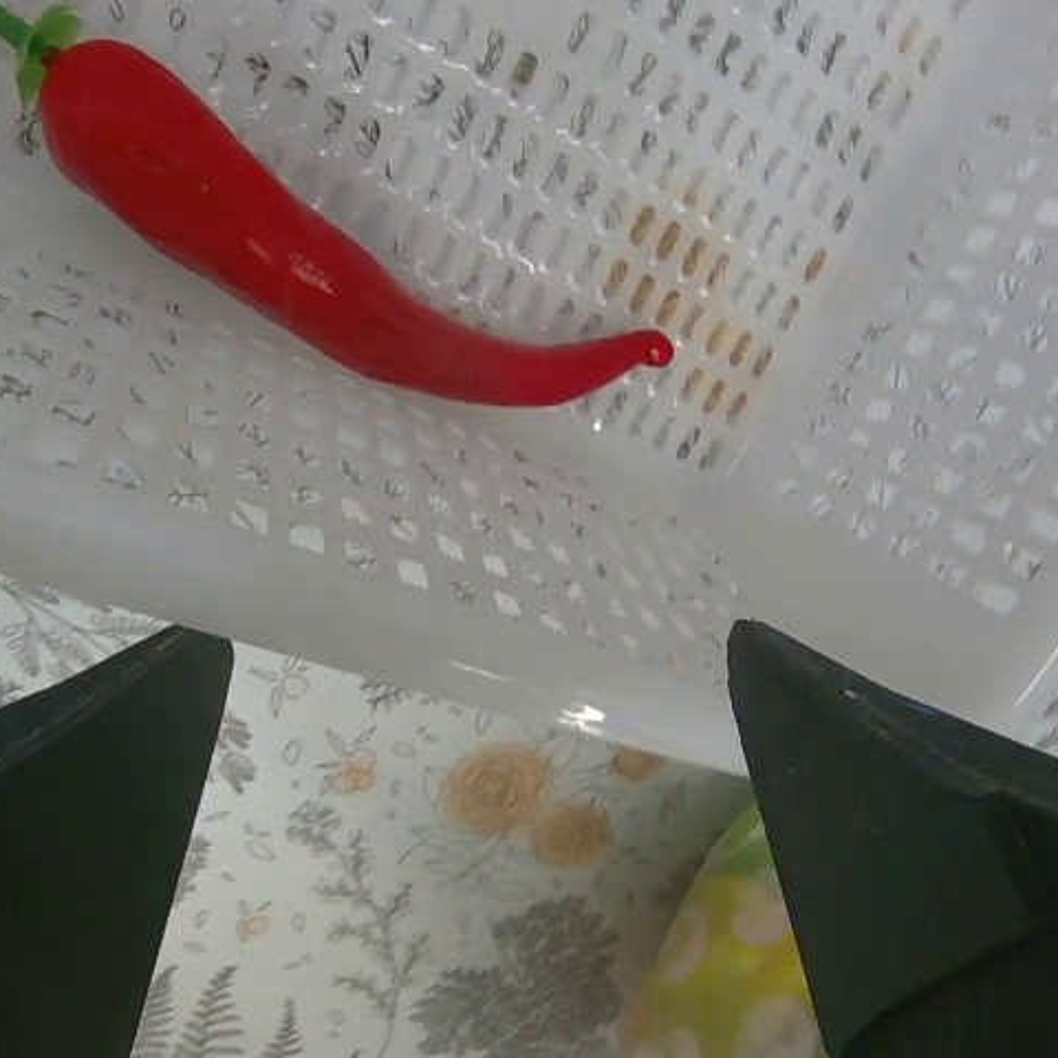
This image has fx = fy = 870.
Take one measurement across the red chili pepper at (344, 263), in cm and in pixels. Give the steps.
Actual size ~ 14.6 cm
Opposite edges: (20, 86), (583, 393)
Size in pixels = sqrt((583 - 20)**2 + (393 - 86)**2) = 641 px
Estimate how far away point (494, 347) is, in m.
0.218
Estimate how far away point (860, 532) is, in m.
0.246
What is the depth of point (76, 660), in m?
0.240
